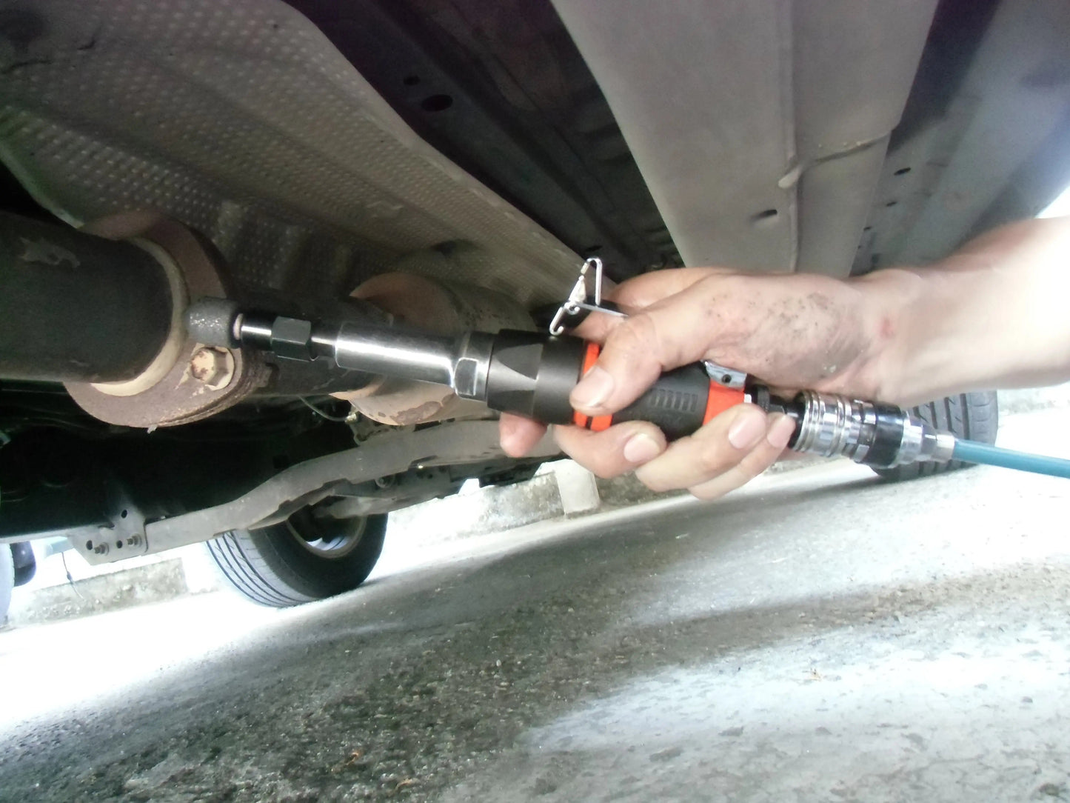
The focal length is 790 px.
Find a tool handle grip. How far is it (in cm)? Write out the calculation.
Pixel: (666, 401)
Edges: (574, 413), (743, 398)
Size in pixels = √((743 - 574)² + (413 - 398)²) = 170 px
True size ≈ 8.0 cm
Distance = focal length · true size / size in pixels = 790 · 8.0 / 170 = 37.2 cm
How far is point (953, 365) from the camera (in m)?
0.466
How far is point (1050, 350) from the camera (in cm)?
47.7
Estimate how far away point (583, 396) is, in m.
0.345
